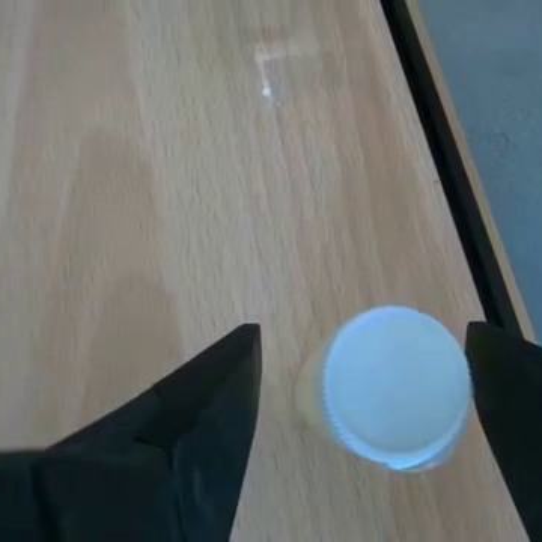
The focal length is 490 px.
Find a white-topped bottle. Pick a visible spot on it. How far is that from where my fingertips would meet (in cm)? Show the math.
Where the fingertips would meet: pixel (368, 348), depth ≈ 10.9 cm
White-topped bottle: pixel (393, 386), depth ≈ 8.2 cm
Ahead = object depth - fingertip depth = 8.2 - 10.9 = -2.7 cm
Right of the fingertips ≈ 0.2 cm
Down from the fingertips ≈ 0.2 cm
Total distance = √(ahead² + right² + down²) = √((-2.7)² + 0.2² + 0.2²) = 2.7 cm
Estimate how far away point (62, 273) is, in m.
0.139
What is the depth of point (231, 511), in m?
0.084
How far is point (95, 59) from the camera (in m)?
0.160
